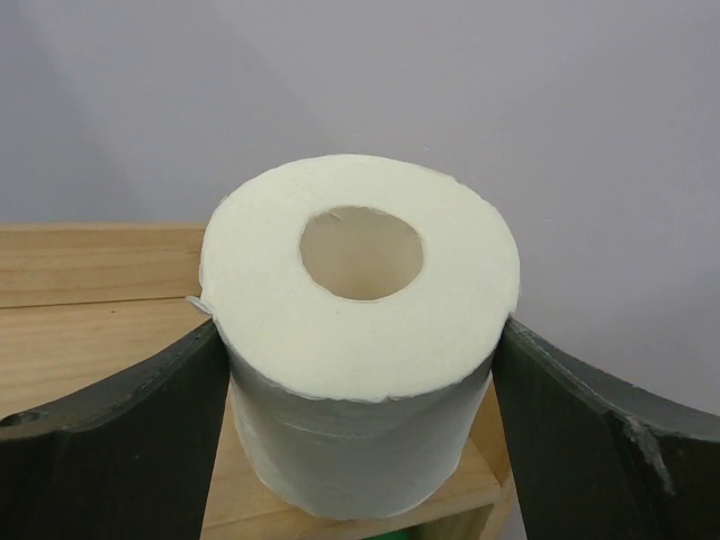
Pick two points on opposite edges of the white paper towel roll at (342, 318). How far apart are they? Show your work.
Real span ≈ 12.0 cm
Edge pixels: (280, 494), (399, 161)
Span in the image = √((399 - 280)² + (494 - 161)²) = 354 px
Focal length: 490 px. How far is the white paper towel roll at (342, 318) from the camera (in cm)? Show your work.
Distance = focal length · real span / span in the image = 490 · 12.0 / 354 = 16.6 cm
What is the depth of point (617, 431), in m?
0.073
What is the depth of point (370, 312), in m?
0.126
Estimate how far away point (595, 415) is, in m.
0.080
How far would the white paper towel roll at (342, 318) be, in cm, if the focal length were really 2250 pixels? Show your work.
Distance = focal length · real span / span in the image = 2250 · 12.0 / 354 = 76.3 cm
